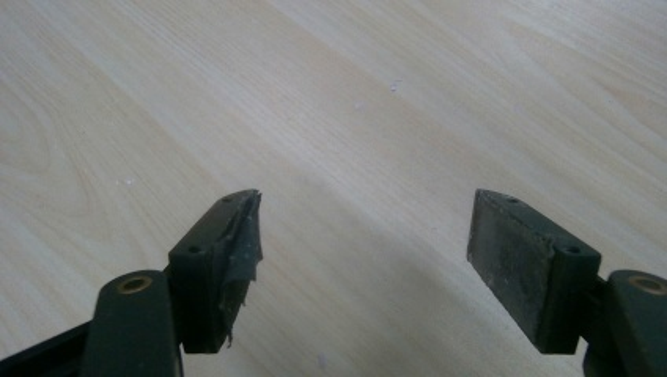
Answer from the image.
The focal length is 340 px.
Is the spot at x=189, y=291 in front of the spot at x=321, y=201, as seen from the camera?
yes
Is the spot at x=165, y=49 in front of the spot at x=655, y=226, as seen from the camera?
no
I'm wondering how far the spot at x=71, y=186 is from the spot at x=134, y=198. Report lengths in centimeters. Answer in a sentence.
The straight-line distance between the spot at x=134, y=198 and the spot at x=71, y=186 is 3.1cm.
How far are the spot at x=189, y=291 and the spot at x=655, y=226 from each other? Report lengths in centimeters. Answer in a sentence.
The segment joining the spot at x=189, y=291 and the spot at x=655, y=226 has a length of 16.9cm.
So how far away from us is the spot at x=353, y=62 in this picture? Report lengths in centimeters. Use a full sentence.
The camera's distance to the spot at x=353, y=62 comes out to 16.3cm.
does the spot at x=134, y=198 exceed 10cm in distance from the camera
yes
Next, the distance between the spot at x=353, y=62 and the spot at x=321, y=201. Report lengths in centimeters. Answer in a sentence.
In the real scene, the spot at x=353, y=62 and the spot at x=321, y=201 are separated by 7.0cm, point to point.
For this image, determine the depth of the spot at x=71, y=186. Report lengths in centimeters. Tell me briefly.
Measured from the camera, the spot at x=71, y=186 is 15.1cm away.
